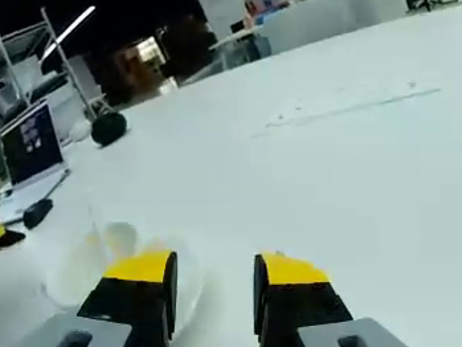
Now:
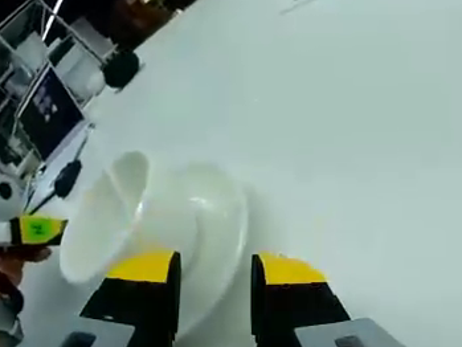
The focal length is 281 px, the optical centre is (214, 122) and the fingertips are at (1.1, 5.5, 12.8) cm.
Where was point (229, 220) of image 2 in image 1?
[190, 282]
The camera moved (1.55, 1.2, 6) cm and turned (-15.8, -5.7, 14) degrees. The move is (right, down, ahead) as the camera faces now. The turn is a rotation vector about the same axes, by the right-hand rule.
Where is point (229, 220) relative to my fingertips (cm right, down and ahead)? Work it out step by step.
In image 1: (190, 282)
Lens distortion: too large to triangulate
Estimated depth ≈ 16.9 cm
Right of the camera ≈ 1.0 cm
Down from the camera ≈ 6.2 cm
From the fingertips = (right, down, depth) − fingertips = (1.0, 6.2, 16.9) − (1.1, 5.5, 12.8) = (-0.1, 0.7, 4.1) cm
Between the fingers? no
